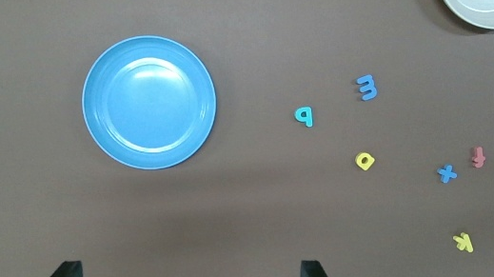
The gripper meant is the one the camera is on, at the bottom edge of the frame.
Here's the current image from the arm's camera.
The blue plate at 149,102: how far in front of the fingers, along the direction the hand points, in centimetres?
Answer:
Approx. 40.4 cm.
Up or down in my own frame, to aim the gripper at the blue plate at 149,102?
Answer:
It's up.
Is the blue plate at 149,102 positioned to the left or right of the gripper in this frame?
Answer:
For the blue plate at 149,102, it's left.
